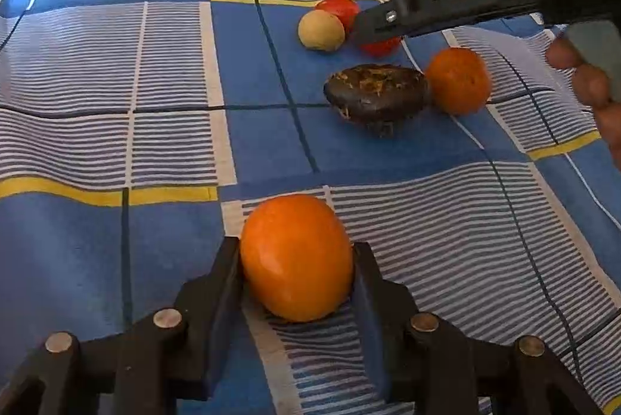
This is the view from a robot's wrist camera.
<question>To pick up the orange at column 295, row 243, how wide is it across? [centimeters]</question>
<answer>My estimate is 3.3 centimeters.</answer>
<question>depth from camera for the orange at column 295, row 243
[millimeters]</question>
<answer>101 millimeters.</answer>
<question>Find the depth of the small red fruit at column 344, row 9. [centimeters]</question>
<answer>Maybe 22.0 centimeters.</answer>
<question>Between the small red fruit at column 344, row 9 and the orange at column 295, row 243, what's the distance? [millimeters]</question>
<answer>The distance is about 171 millimeters.</answer>
